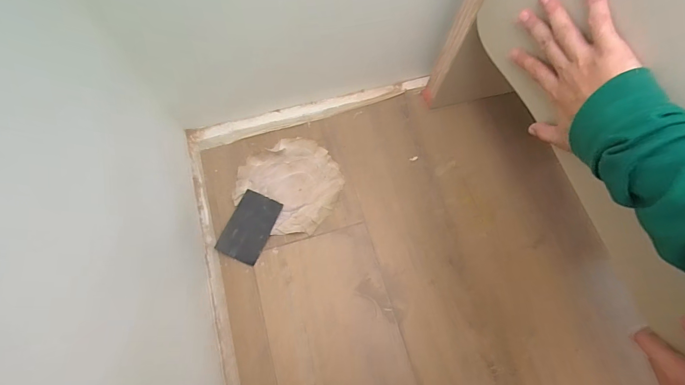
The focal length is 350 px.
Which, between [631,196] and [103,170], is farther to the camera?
[103,170]

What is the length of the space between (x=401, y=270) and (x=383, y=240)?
5.9 cm

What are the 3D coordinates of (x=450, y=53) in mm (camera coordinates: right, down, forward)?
(177, -227, 569)

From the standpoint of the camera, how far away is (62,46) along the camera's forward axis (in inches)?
13.34

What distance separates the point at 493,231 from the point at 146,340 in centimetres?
54.1

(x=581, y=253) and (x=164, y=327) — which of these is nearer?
(x=164, y=327)

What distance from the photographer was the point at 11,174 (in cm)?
25.0

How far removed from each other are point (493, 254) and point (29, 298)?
59.9 centimetres

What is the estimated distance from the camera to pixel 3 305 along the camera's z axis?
0.222m

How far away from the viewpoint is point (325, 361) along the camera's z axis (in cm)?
53.5

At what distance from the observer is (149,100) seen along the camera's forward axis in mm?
453

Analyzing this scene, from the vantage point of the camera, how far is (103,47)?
39.2 centimetres

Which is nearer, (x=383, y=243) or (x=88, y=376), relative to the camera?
(x=88, y=376)

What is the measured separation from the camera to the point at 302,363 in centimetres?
53.1

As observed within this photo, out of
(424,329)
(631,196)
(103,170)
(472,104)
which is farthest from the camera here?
(472,104)

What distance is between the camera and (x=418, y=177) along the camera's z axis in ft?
2.106

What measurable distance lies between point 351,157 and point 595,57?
413 millimetres

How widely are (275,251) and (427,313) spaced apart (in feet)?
0.882

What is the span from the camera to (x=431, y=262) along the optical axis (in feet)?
1.936

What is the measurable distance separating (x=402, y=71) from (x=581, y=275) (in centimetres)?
49.7

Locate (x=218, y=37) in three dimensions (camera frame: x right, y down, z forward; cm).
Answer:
(-20.2, -25.4, 56.5)

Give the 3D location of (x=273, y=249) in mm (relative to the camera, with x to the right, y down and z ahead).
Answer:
(-116, 97, 588)

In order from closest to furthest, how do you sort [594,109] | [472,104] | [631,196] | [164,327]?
[631,196] < [594,109] < [164,327] < [472,104]
